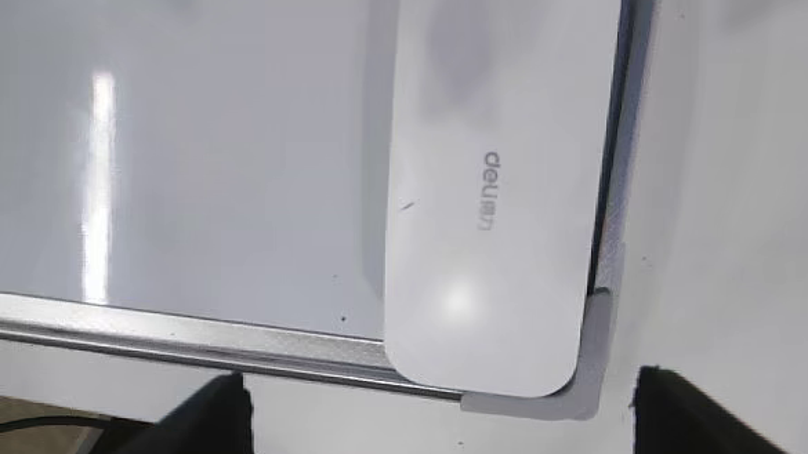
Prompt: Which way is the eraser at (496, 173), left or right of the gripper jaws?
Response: right

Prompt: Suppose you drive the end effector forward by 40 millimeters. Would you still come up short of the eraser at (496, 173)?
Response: Yes

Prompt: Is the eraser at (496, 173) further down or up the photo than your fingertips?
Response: Up

